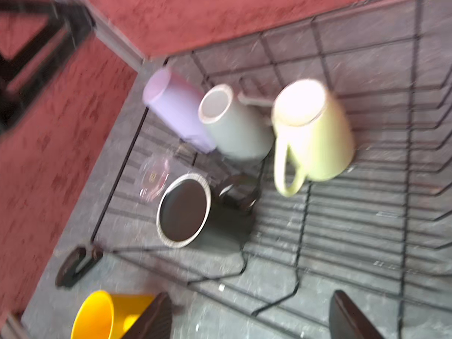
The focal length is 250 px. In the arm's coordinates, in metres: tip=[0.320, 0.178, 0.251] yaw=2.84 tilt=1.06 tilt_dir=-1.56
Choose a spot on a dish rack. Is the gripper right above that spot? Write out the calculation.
Dish rack: at (393, 234)
Where the gripper would land: (353, 315)
Offset right in the picture ≈ 0.059 m
Offset up in the picture ≈ 0.076 m
Picture right, in the arm's axes = (cos(yaw), sin(yaw)) = (cos(2.84), sin(2.84)) = (-0.955, 0.297)
Picture up, in the arm's axes = (-sin(yaw), cos(yaw)) = (-0.297, -0.955)
Move = offset right × picture right + offset up × picture up = 0.059 × (-0.955, 0.297) + 0.076 × (-0.297, -0.955) = (-0.079, -0.055) m
Goal = tip + move = (0.320, 0.178) + (-0.079, -0.055) = (0.241, 0.123) m
Length of the move = √((-0.079)² + (-0.055)²) = 0.096 m
Lined up (within 0.02 m)? 0.096 ≥ 0.02, so no
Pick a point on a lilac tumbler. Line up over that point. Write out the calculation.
Lilac tumbler: at (170, 97)
Where the gripper would land: (353, 315)
Offset right in the picture ≈ -0.174 m
Offset up in the picture ≈ 0.253 m
Picture right, in the arm's axes = (cos(yaw), sin(yaw)) = (cos(2.84), sin(2.84)) = (-0.955, 0.297)
Picture up, in the arm's axes = (-sin(yaw), cos(yaw)) = (-0.297, -0.955)
Move = offset right × picture right + offset up × picture up = -0.174 × (-0.955, 0.297) + 0.253 × (-0.297, -0.955) = (0.091, -0.293) m
Goal = tip + move = (0.320, 0.178) + (0.091, -0.293) = (0.411, -0.115) m
Length of the move = √(0.091² + (-0.293)²) = 0.307 m
Lined up before moving (within 0.02 m)? 0.307 ≥ 0.02, so no
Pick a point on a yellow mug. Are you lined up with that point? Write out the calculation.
Yellow mug: at (311, 126)
Where the gripper would land: (353, 315)
Offset right in the picture ≈ 0.012 m, ignoring height (the point only appears left of the landing spot because of the viewpoint)
Offset up in the picture ≈ 0.149 m
Picture right, in the arm's axes = (cos(yaw), sin(yaw)) = (cos(2.84), sin(2.84)) = (-0.955, 0.297)
Picture up, in the arm's axes = (-sin(yaw), cos(yaw)) = (-0.297, -0.955)
Move = offset right × picture right + offset up × picture up = 0.012 × (-0.955, 0.297) + 0.149 × (-0.297, -0.955) = (-0.056, -0.139) m
Goal = tip + move = (0.320, 0.178) + (-0.056, -0.139) = (0.264, 0.039) m
Length of the move = √((-0.056)² + (-0.139)²) = 0.150 m
Lined up (within 0.02 m)? 0.150 ≥ 0.02, so no
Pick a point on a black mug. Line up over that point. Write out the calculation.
Black mug: at (205, 220)
Where the gripper would land: (353, 315)
Offset right in the picture ≈ -0.113 m
Offset up in the picture ≈ 0.081 m
Picture right, in the arm's axes = (cos(yaw), sin(yaw)) = (cos(2.84), sin(2.84)) = (-0.955, 0.297)
Picture up, in the arm's axes = (-sin(yaw), cos(yaw)) = (-0.297, -0.955)
Move = offset right × picture right + offset up × picture up = -0.113 × (-0.955, 0.297) + 0.081 × (-0.297, -0.955) = (0.084, -0.111) m
Goal = tip + move = (0.320, 0.178) + (0.084, -0.111) = (0.404, 0.067) m
Length of the move = √(0.084² + (-0.111)²) = 0.139 m
Lined up before moving (within 0.02 m)? 0.139 ≥ 0.02, so no
